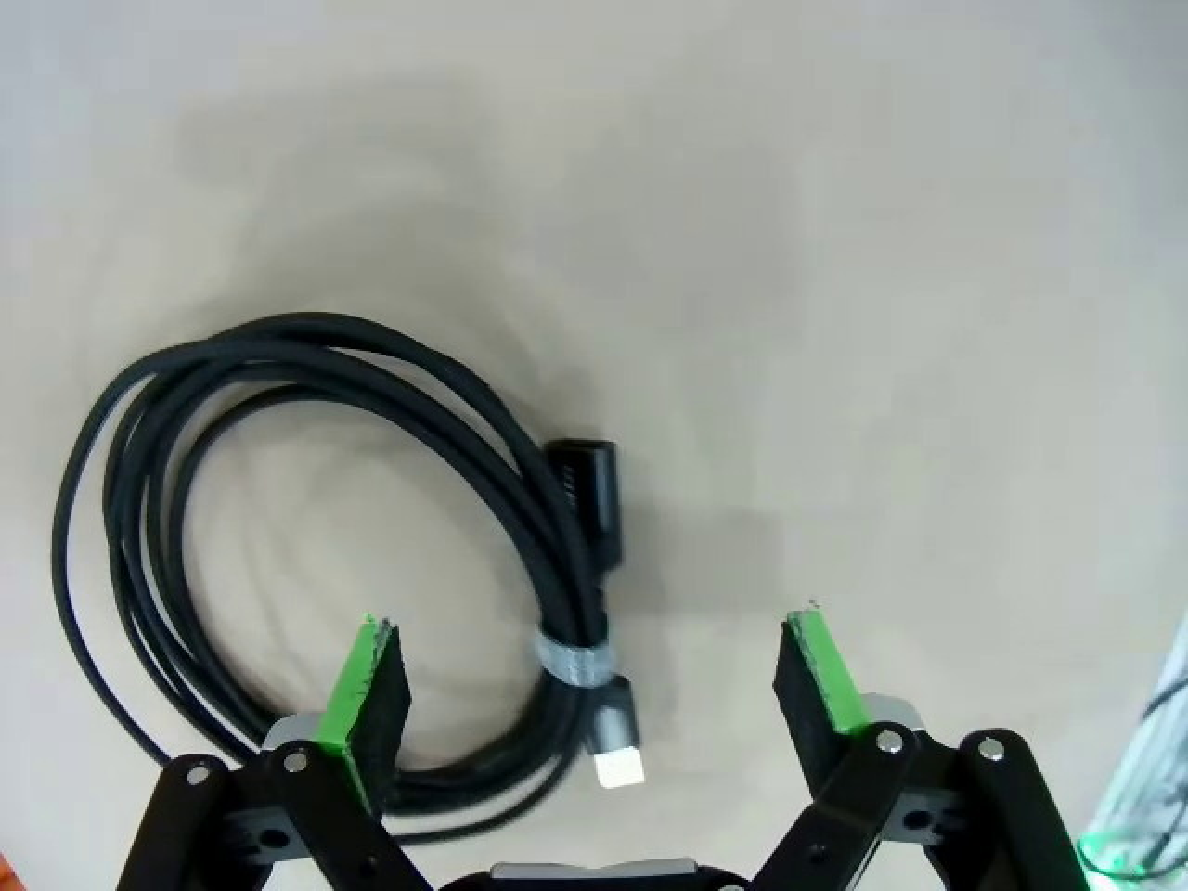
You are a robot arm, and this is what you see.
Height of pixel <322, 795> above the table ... 8.9 centimetres
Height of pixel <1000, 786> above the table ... 9.0 centimetres
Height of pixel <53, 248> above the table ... 0.0 centimetres
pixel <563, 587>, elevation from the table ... 2.1 centimetres
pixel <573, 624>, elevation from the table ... 2.2 centimetres
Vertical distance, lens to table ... 15.5 centimetres
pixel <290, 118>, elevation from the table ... 0.0 centimetres
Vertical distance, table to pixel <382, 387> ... 1.9 centimetres
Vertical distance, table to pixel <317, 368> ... 1.7 centimetres
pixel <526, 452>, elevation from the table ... 1.7 centimetres
